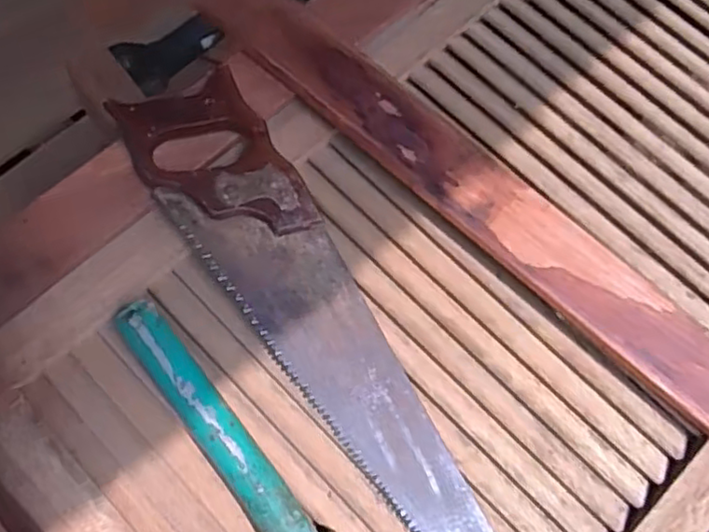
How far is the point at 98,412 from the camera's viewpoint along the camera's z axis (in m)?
0.471

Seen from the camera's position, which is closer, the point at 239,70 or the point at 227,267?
the point at 227,267

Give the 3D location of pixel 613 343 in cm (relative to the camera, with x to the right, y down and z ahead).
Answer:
(19.4, 5.9, 52.2)

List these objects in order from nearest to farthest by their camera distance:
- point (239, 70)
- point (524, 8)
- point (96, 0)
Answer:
point (239, 70), point (524, 8), point (96, 0)

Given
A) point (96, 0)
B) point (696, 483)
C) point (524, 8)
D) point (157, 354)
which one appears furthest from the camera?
point (96, 0)

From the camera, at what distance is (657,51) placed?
2.243ft

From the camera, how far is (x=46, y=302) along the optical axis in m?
0.482

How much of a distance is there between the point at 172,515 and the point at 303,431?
11.3 cm

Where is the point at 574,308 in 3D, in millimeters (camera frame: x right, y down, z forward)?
(167, 34, 529)

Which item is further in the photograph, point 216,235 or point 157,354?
point 216,235

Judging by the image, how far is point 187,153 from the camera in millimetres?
536

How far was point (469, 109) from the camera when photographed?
625 millimetres

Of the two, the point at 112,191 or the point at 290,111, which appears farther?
the point at 290,111

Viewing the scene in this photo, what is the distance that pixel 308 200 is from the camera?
52.4 centimetres

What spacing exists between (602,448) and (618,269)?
0.460 ft

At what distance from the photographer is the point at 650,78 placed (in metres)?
0.668

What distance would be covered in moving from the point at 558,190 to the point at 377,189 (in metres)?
0.158

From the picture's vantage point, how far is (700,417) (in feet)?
1.657

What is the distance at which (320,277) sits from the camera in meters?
0.515

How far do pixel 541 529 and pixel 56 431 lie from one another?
1.180 feet

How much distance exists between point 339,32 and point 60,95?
728mm

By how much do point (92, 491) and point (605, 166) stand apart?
505mm

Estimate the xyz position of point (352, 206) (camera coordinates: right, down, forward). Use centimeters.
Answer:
(-0.4, -5.0, 57.2)
